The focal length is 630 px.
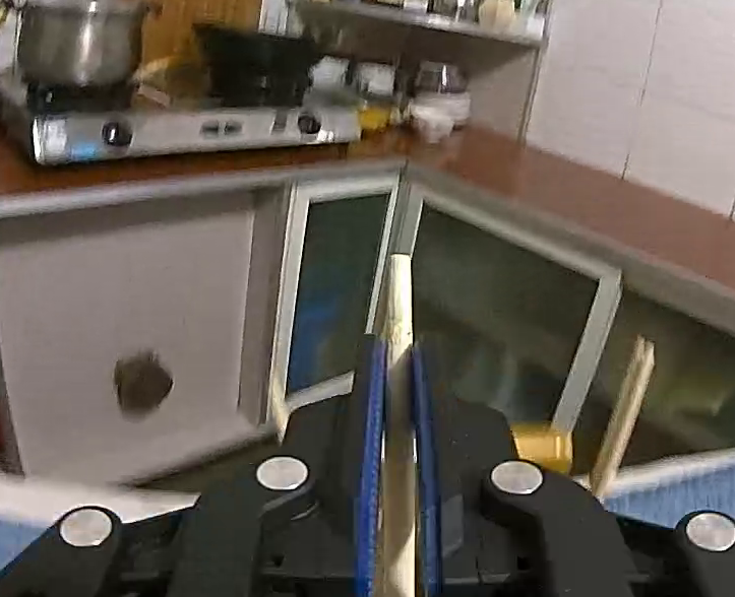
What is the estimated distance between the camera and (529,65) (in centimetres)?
172.8

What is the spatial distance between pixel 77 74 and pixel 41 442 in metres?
0.697

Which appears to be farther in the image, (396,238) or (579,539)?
(396,238)

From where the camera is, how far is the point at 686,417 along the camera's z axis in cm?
109.0

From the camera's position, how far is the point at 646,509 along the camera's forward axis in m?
0.480

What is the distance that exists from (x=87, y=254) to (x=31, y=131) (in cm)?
23.5

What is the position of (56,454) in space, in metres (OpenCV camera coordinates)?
(-0.624, 0.334, 1.136)

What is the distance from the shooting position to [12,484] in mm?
396

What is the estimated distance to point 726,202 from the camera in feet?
4.646

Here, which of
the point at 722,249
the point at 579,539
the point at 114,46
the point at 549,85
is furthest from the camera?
the point at 549,85

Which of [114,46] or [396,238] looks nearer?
[114,46]

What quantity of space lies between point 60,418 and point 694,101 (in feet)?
5.410

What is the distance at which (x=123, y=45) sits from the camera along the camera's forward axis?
3.308 feet

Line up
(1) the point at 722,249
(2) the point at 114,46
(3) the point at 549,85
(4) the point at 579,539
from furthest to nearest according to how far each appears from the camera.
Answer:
1. (3) the point at 549,85
2. (1) the point at 722,249
3. (2) the point at 114,46
4. (4) the point at 579,539

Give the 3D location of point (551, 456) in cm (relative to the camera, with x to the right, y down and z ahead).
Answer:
(8.8, 7.9, 29.1)

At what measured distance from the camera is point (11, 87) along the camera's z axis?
3.381 ft

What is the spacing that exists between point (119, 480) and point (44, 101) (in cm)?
80.3

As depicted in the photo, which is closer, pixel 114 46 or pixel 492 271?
pixel 114 46

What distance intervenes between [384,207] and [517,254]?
335 mm

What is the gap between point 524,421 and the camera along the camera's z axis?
1.339 m

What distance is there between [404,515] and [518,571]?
0.044 meters

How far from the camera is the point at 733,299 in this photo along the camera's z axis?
93.0 cm

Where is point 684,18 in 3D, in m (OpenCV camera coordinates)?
(0.828, -0.704, 1.361)
